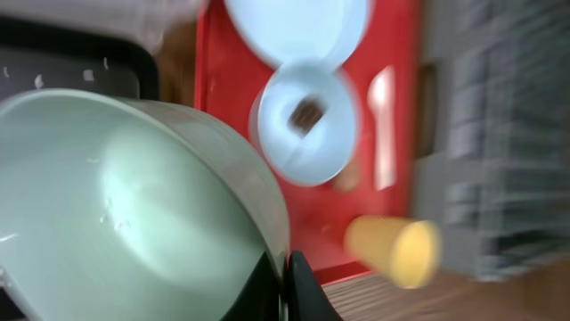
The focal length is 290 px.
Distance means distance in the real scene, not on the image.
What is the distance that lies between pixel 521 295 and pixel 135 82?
3.126 ft

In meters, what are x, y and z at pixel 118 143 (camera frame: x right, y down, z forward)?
(-0.075, -0.008, 0.129)

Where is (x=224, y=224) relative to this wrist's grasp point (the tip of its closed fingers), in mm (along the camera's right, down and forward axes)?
(-28, -4, 42)

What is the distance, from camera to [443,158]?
42.5 cm

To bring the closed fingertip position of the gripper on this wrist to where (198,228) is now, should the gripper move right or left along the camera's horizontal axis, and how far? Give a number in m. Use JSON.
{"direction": "left", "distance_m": 0.042}

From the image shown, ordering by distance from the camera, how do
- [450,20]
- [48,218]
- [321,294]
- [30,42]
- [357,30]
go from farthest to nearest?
[450,20] > [357,30] > [30,42] > [48,218] > [321,294]

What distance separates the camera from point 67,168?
12.4cm

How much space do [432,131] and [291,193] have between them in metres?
0.27

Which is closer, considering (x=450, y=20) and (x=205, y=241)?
(x=205, y=241)

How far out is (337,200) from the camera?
1.194 ft

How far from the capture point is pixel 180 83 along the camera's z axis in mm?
257

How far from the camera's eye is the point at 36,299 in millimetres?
114

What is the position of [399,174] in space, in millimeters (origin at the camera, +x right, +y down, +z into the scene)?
(162, 18, 410)

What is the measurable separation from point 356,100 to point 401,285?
8.76 inches

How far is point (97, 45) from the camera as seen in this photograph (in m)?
0.21

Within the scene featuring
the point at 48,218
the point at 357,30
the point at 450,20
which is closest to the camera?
the point at 48,218

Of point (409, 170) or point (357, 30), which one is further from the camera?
point (409, 170)

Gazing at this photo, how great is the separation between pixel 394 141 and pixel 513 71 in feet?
0.81

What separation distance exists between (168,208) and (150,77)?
0.12 meters

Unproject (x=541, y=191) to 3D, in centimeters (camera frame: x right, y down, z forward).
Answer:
(53.5, 6.2, 59.5)

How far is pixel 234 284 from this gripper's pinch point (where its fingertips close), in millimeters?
57

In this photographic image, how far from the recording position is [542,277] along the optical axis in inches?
30.03

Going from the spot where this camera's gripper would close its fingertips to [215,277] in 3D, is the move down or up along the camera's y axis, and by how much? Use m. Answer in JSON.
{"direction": "down", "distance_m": 0.024}

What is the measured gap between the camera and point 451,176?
417 millimetres

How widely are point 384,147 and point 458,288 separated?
361 millimetres

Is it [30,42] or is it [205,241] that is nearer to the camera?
[205,241]

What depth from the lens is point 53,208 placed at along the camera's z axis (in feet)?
0.40
